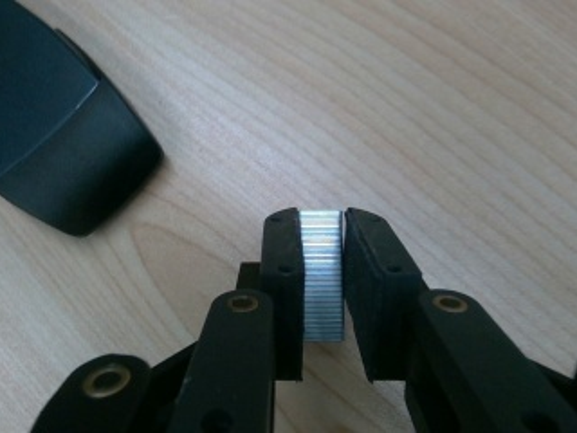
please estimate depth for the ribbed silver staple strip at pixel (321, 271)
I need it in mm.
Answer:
approx. 97mm
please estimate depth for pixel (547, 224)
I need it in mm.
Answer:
approx. 124mm
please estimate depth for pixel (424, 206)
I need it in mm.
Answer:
approx. 126mm
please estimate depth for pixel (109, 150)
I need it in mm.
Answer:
approx. 120mm
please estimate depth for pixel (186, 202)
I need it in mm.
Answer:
approx. 129mm
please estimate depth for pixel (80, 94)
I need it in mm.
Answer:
approx. 122mm
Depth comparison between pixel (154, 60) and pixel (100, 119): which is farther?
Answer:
pixel (154, 60)
